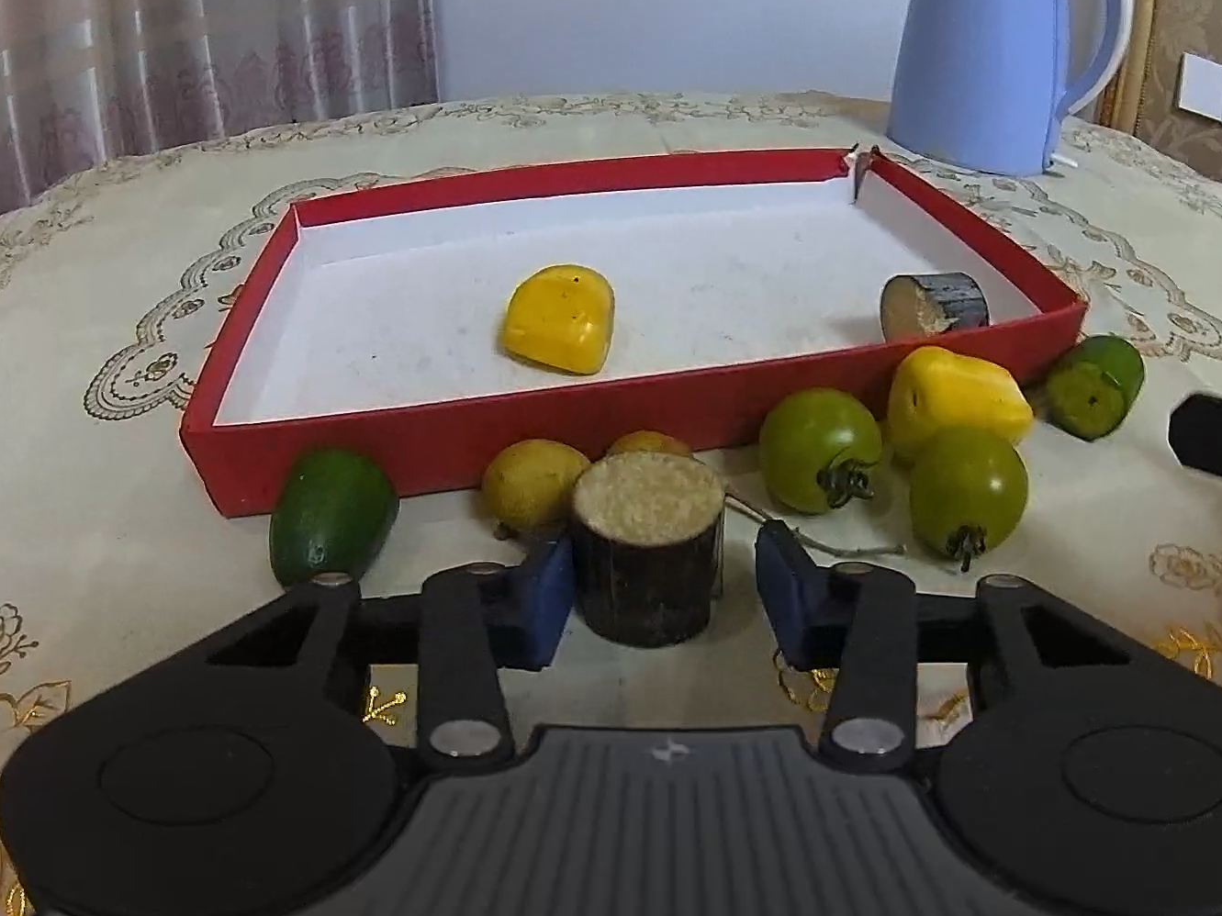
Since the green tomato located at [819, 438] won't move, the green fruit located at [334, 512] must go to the right in the image to meet it.
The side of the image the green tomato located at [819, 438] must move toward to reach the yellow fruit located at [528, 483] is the left.
